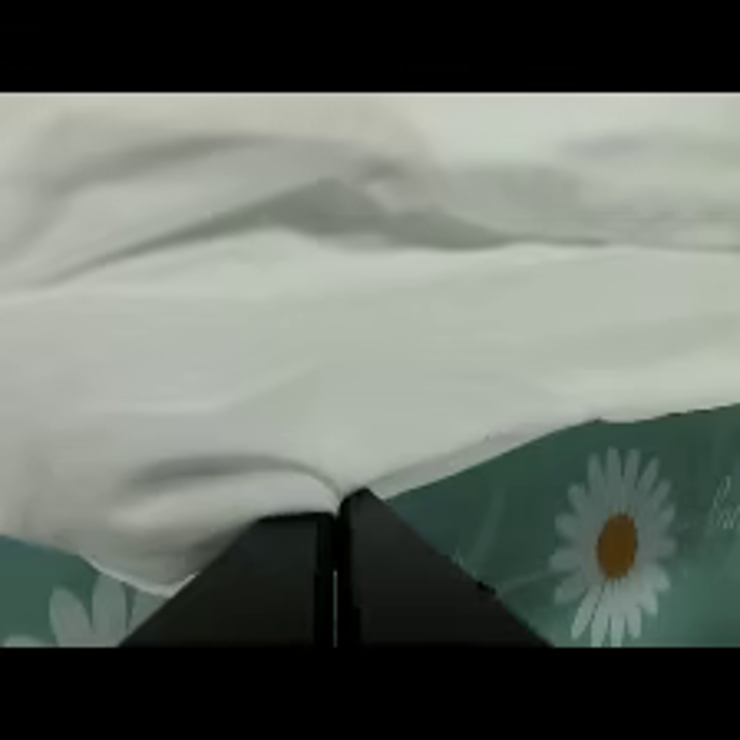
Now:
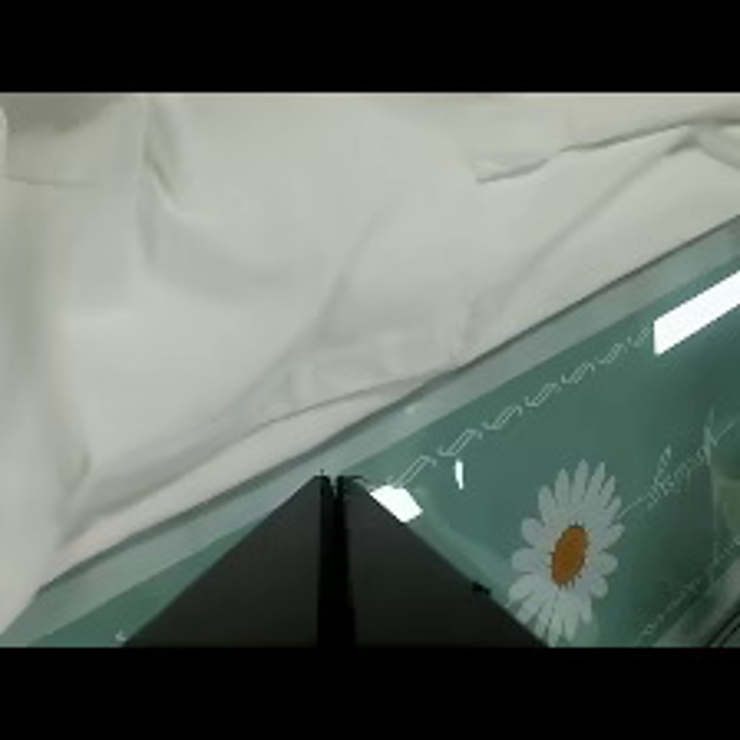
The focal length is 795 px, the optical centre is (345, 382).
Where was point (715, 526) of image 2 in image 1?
out of view
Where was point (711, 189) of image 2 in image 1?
out of view
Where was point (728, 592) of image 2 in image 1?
out of view
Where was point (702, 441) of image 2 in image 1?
out of view
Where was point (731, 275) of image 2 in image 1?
out of view
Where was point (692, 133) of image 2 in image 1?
out of view
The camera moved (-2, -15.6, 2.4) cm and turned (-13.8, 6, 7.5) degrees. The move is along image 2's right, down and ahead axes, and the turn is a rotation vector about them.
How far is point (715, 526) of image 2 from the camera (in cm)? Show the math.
Same point in image 1: out of view, so can't triangulate
Depth ≈ 60.6 cm
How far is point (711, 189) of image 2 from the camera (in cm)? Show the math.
Same point in image 1: out of view, so can't triangulate
Depth ≈ 51.4 cm
